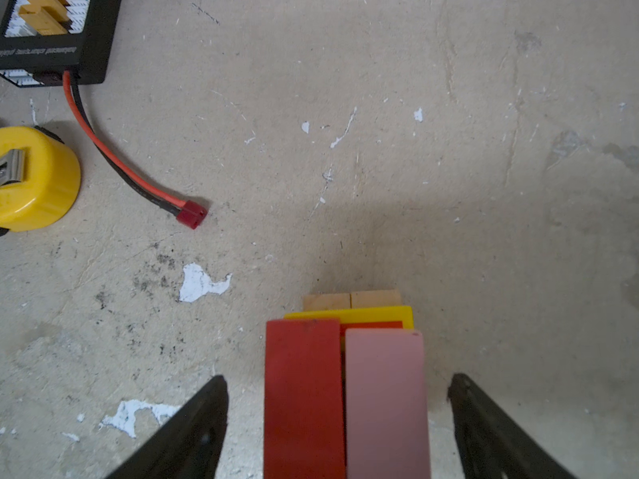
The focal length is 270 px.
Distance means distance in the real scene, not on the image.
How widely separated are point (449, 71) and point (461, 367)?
16.7 cm

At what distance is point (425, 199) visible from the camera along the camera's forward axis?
0.504 feet

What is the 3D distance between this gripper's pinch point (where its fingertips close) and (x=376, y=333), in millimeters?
24

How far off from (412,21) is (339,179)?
11.9 centimetres

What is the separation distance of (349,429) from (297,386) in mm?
23

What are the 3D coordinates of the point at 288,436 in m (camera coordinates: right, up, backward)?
(-0.011, -0.066, -0.098)

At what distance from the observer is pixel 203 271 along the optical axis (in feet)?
0.537

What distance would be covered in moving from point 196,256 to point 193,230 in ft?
0.051

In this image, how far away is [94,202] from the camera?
7.20 inches

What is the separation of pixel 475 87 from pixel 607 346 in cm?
15.3

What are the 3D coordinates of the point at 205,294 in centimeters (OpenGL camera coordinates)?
(-6.5, -3.0, -16.1)

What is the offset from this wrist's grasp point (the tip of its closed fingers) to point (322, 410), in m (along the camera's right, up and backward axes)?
(-0.004, -0.008, -0.003)

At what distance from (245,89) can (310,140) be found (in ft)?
0.193

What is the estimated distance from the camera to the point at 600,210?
13.9cm

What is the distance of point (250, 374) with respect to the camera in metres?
0.148

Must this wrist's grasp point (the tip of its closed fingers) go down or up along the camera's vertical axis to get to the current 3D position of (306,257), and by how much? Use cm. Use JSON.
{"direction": "up", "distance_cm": 4.0}

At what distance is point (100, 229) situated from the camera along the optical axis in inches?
7.03

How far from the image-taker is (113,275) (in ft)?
0.562

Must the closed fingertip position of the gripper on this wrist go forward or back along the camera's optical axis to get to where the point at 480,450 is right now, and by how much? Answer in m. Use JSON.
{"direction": "back", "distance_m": 0.020}

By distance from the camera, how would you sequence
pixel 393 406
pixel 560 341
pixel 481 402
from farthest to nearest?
pixel 560 341, pixel 393 406, pixel 481 402

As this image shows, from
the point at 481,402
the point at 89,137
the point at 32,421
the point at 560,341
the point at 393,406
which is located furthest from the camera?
the point at 89,137

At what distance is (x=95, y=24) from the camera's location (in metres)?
0.197

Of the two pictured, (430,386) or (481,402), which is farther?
(430,386)

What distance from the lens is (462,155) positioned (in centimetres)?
15.6

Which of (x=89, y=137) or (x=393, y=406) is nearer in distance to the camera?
(x=393, y=406)

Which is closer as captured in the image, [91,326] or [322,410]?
[322,410]

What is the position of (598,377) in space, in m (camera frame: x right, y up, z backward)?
(0.138, -0.064, -0.124)
